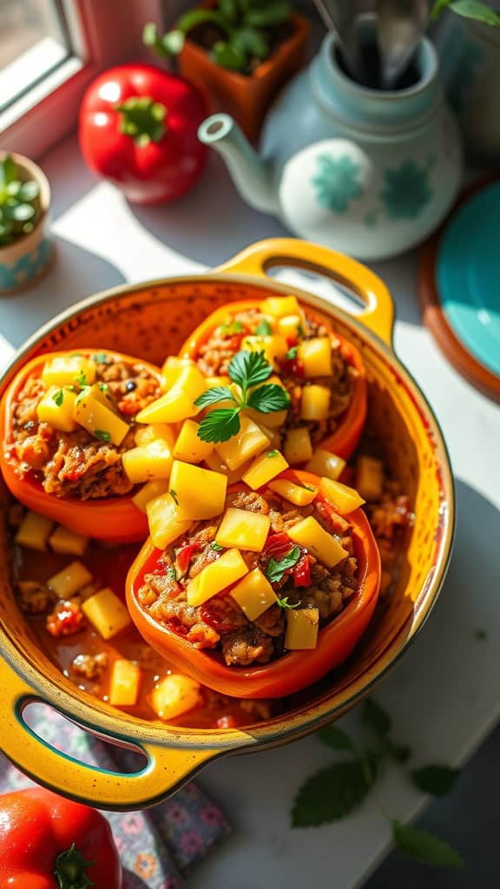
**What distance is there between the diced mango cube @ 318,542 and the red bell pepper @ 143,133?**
27.0 centimetres

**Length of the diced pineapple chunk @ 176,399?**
3.4 centimetres

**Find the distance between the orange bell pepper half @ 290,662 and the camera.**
53.4 centimetres

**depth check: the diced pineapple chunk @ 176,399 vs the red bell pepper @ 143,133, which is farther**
The red bell pepper

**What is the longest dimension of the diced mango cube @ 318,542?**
2.4 centimetres

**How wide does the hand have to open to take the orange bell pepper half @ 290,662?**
8.5 centimetres

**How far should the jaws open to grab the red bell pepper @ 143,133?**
7.5 centimetres

